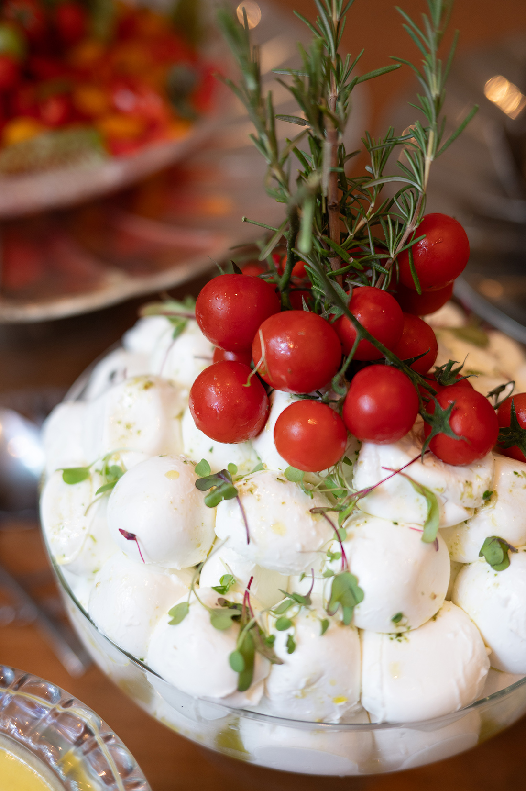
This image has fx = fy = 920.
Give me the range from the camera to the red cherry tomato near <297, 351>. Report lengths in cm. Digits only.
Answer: 27.2
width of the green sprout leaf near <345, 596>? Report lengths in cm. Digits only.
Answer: 1.0
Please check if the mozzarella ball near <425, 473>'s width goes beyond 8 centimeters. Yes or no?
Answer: No
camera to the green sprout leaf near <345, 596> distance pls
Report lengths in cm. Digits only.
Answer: 28.7
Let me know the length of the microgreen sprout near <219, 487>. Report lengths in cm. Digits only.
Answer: 3.1
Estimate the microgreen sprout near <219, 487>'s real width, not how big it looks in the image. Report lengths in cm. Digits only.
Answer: 1.4
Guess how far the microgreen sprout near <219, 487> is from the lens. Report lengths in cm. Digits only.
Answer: 29.5
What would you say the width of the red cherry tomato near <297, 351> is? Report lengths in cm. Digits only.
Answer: 2.6
